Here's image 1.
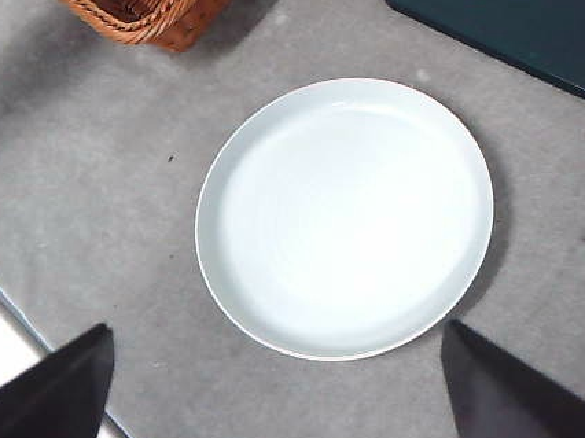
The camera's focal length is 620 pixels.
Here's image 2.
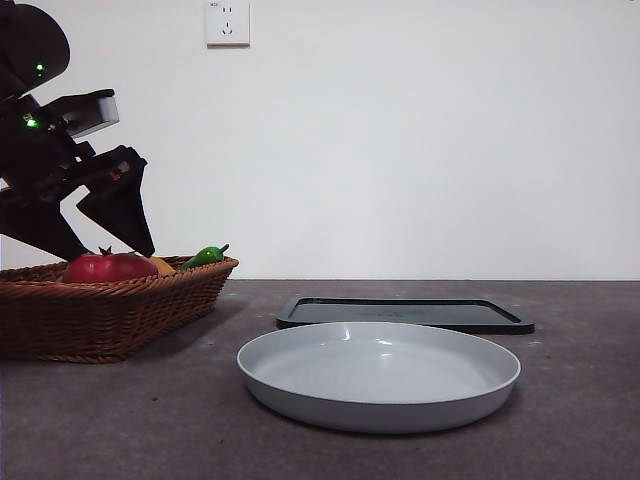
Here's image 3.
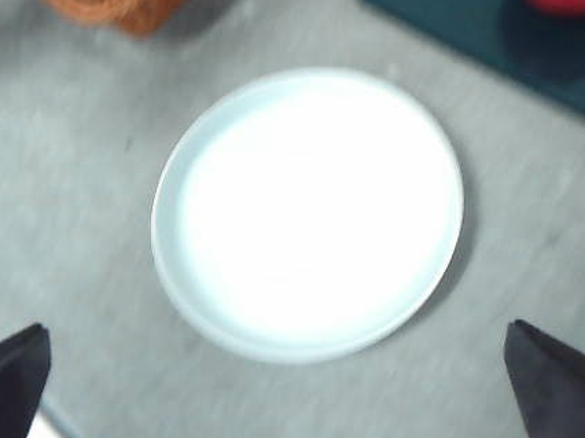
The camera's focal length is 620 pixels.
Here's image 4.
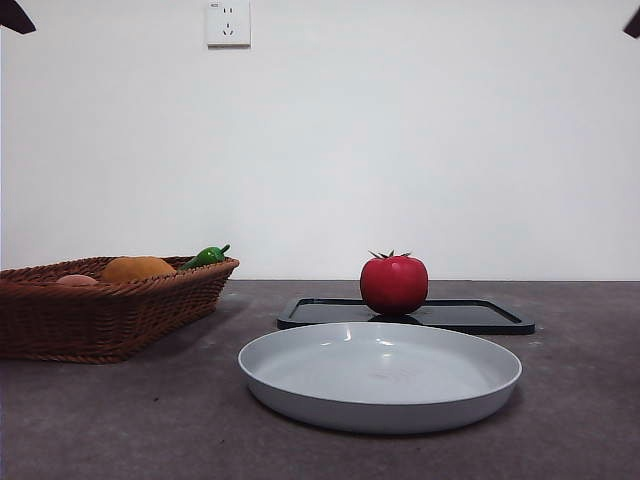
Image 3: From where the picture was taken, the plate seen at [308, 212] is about 14.9 inches away.
